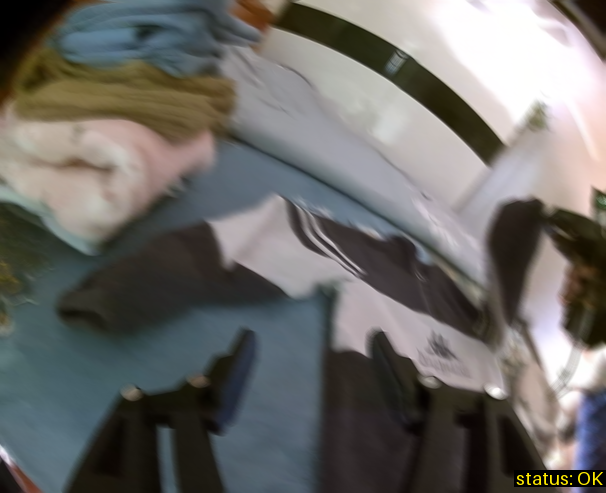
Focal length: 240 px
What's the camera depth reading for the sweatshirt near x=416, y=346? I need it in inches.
10.8 in
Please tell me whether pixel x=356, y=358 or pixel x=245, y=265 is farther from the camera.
pixel x=245, y=265
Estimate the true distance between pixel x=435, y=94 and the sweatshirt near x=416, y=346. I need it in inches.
73.1 in
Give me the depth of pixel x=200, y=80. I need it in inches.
6.3 in
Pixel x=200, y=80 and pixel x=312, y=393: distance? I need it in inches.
11.7 in
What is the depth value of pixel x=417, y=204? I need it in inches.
27.6 in
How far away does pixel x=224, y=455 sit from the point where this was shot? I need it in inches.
4.4 in
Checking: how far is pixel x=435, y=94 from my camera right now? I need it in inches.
52.1 in
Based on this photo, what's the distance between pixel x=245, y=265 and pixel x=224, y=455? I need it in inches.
6.9 in
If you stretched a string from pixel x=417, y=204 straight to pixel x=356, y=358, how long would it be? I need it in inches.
25.2 in
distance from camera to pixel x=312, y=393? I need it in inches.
7.2 in
